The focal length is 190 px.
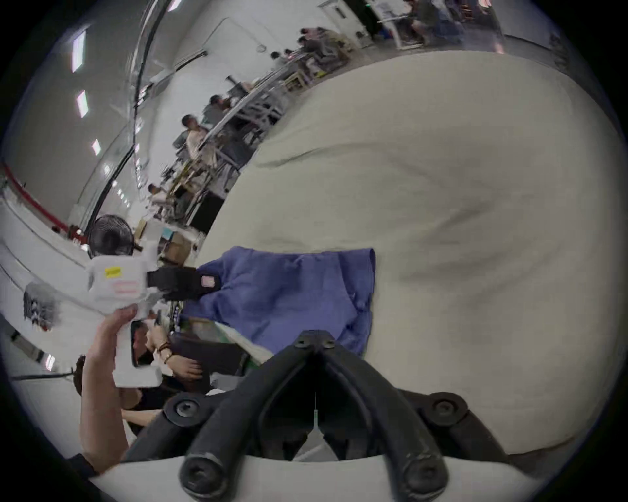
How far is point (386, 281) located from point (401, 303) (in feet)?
0.12

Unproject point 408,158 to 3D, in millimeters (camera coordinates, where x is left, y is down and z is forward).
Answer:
(-182, -181, 302)

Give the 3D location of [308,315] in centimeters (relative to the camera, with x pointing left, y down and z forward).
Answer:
(0.9, 9.8, 27.4)

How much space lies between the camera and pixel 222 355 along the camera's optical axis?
0.80 meters

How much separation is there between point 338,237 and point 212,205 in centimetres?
162.0

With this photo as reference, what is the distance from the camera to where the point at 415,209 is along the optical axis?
0.850 feet

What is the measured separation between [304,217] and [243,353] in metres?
0.89

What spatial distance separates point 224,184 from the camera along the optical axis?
2.46m

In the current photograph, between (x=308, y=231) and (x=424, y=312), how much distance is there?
26.0cm

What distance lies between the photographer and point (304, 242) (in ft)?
1.21

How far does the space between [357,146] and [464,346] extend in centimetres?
44.9

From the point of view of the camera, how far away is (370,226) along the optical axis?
29.5cm

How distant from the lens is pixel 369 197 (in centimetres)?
31.9

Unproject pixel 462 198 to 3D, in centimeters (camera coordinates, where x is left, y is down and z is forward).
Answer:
(-22.5, -8.0, 21.6)

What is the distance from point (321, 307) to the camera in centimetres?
27.1

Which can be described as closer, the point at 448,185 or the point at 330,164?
the point at 448,185

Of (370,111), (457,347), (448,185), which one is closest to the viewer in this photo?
(457,347)

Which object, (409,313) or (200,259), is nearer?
(409,313)

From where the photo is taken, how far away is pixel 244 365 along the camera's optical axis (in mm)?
873

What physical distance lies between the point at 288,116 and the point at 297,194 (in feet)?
2.41

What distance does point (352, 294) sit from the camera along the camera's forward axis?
10.16 inches

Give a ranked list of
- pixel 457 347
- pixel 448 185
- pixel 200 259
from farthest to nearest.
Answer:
pixel 200 259
pixel 448 185
pixel 457 347

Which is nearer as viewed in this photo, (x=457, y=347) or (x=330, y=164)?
(x=457, y=347)
